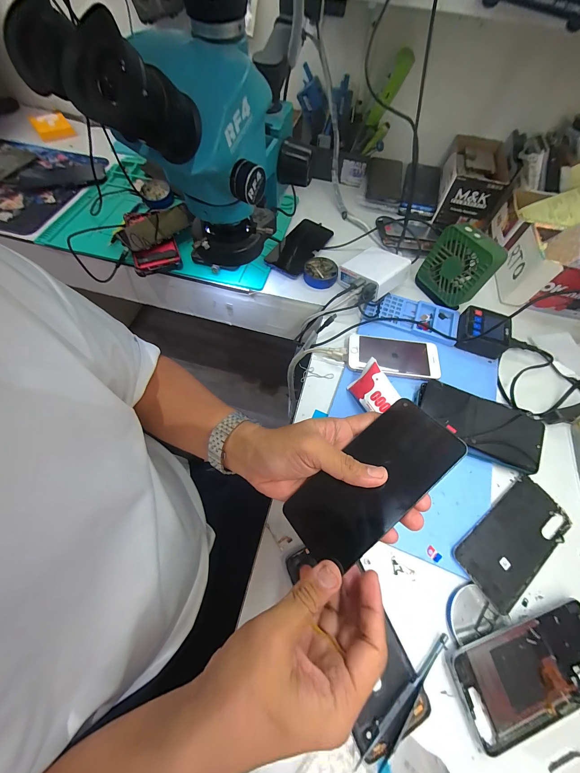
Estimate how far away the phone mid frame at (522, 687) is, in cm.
26.3
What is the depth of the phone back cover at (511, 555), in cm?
31.5
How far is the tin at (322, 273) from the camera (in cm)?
48.6
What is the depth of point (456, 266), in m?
0.414
